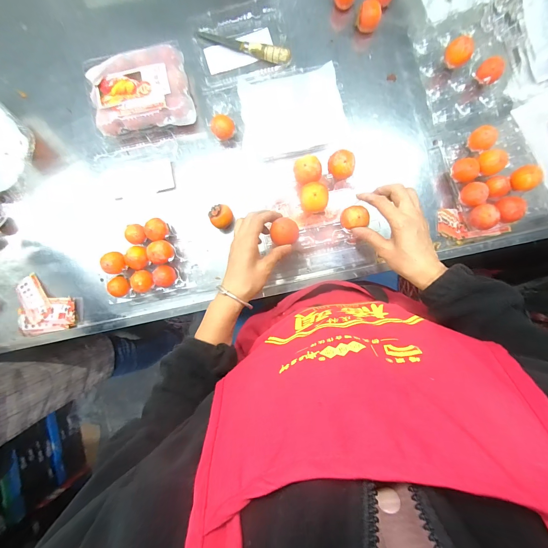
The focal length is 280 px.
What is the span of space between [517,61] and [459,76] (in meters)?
0.11

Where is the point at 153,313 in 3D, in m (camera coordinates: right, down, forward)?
(-0.241, 0.078, 0.561)

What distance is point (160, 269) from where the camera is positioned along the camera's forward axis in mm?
526

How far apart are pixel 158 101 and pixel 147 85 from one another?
37 millimetres

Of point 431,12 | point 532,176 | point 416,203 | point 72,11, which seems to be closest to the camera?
point 416,203

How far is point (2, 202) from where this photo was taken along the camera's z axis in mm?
581

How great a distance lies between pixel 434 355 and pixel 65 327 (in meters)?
0.65

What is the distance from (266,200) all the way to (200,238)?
0.16 metres

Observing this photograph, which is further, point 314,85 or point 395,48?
point 395,48

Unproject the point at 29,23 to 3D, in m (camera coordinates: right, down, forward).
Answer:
(-0.519, -0.533, 0.597)

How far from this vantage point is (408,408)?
0.17m

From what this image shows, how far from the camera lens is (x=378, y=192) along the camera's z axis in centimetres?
43.2

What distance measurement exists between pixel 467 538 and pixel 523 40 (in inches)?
29.91

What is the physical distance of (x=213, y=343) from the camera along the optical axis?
37.8 centimetres

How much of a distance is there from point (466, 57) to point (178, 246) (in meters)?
0.64

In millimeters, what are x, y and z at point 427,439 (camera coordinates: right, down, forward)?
(81, 88, 149)

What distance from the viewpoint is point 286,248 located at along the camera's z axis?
438 millimetres

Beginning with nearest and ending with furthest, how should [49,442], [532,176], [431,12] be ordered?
[532,176] < [431,12] < [49,442]

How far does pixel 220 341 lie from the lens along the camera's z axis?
0.39m

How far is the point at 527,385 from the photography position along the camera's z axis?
179mm

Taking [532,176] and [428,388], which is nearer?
[428,388]

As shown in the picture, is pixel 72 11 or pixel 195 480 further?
pixel 72 11

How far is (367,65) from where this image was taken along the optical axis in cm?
55.6
